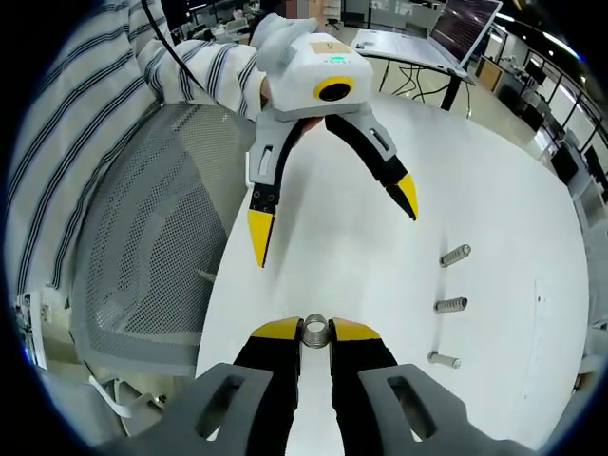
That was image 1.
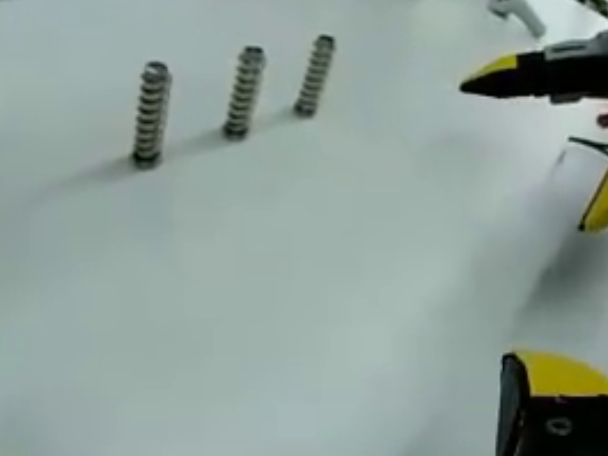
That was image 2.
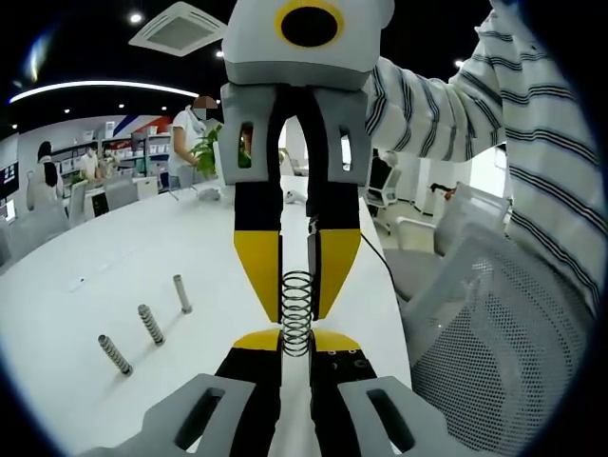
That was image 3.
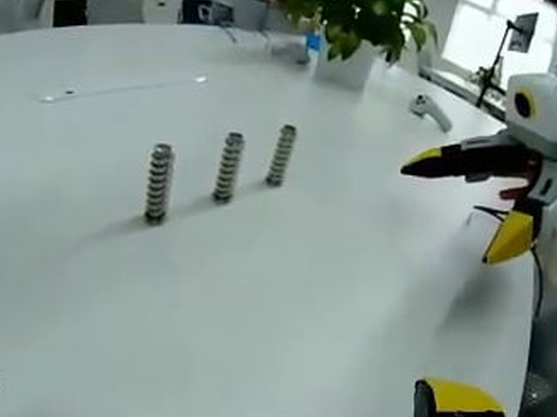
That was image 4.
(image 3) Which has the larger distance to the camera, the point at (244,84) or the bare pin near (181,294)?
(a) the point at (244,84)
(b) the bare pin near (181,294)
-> b
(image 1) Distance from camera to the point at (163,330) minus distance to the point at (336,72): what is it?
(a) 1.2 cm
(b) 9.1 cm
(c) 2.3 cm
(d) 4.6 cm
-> b
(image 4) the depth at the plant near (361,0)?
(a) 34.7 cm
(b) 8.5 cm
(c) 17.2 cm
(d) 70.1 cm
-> d
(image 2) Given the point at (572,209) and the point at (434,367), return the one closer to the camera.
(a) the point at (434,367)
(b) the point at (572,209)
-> a
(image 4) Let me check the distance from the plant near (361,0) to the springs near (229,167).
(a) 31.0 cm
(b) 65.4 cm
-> b
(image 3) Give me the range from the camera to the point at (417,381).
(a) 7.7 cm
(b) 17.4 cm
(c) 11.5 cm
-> b
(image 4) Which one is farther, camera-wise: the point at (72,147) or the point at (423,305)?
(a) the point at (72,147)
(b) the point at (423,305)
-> a
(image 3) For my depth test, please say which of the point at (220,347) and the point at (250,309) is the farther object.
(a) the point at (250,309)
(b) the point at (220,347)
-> a
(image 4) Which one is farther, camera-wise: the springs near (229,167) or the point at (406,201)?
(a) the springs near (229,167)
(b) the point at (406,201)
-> b
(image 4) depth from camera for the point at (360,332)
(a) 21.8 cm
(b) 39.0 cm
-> a
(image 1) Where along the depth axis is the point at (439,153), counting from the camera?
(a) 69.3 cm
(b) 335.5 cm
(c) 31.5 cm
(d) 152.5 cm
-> c
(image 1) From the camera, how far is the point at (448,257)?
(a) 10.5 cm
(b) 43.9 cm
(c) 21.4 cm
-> c
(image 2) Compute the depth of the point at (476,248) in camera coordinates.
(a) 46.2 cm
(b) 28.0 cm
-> b
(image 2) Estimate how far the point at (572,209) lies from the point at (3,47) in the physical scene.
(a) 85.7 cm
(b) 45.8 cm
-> b
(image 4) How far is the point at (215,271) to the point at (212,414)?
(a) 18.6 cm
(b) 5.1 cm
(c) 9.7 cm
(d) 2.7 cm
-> c
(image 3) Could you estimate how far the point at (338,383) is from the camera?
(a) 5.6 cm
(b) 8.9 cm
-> a
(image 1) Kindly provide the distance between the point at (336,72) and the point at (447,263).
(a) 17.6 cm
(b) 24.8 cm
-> b
